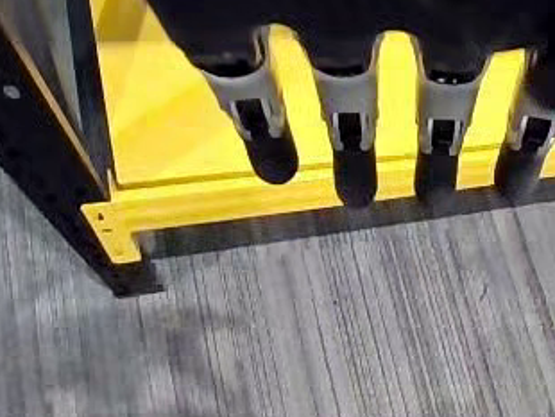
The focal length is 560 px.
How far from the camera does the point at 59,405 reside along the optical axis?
1.969 ft

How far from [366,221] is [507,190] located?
54.8 cm

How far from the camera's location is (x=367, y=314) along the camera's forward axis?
0.655 metres

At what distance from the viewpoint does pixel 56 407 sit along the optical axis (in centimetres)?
60.0

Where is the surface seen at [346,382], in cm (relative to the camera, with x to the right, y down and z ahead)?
(7.6, 19.6, 61.6)

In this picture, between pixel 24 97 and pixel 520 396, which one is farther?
pixel 520 396

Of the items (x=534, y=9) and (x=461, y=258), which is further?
(x=461, y=258)

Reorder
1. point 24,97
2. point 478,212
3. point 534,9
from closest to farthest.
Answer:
point 534,9, point 24,97, point 478,212

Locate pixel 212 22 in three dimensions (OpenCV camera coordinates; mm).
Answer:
(-9, -27, 93)

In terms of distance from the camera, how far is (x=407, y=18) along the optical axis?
8.0cm

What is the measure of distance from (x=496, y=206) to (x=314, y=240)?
0.256 meters

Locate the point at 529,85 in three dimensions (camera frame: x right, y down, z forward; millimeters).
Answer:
(33, -16, 72)

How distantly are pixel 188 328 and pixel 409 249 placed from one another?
0.921 ft

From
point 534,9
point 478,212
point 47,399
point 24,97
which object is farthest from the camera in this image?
point 478,212

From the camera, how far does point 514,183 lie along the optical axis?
0.540 feet

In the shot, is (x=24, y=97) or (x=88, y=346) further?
(x=88, y=346)

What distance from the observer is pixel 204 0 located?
0.290 feet

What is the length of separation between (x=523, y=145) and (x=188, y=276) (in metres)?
0.563

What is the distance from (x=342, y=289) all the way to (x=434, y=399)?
17.1cm

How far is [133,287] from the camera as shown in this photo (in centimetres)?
63.7

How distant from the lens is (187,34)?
98 millimetres

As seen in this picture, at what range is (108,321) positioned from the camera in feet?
2.103

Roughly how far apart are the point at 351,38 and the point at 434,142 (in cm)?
7.6
